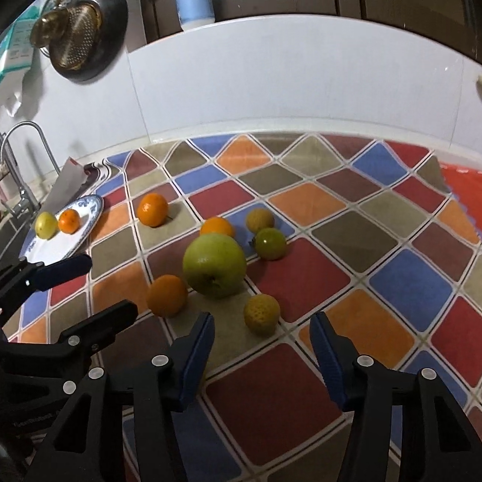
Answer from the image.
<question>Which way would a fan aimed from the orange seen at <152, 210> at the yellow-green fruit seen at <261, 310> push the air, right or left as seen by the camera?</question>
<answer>right</answer>
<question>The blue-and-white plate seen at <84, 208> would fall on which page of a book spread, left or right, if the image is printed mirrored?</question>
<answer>right</answer>
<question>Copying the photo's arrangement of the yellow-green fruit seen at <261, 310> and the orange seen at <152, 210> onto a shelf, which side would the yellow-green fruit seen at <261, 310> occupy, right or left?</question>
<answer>right</answer>
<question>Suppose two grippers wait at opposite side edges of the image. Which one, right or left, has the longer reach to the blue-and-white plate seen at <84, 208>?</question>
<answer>right</answer>
